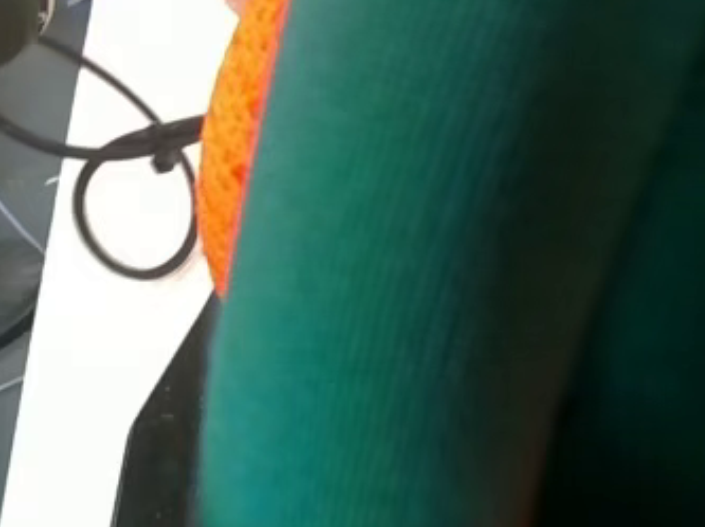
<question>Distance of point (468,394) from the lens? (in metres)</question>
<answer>0.058 m</answer>
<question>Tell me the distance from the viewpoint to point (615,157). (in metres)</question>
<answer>0.058 m</answer>
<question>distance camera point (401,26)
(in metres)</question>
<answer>0.054 m</answer>
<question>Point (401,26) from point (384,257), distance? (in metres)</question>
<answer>0.015 m</answer>
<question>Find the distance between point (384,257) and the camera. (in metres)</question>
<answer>0.055 m</answer>
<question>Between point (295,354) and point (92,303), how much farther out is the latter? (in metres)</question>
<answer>0.310 m</answer>
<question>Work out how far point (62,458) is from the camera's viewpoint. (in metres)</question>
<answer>0.310 m</answer>
